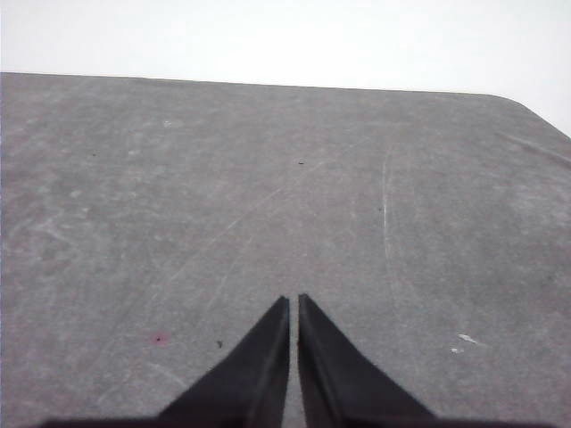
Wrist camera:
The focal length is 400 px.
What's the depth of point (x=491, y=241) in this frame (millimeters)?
351 millimeters.
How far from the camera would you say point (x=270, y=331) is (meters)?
0.099 meters.
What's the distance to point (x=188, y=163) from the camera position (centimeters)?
43.9 centimeters.
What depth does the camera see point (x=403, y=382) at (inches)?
9.2 inches.
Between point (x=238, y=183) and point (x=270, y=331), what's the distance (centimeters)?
32.0 centimeters.
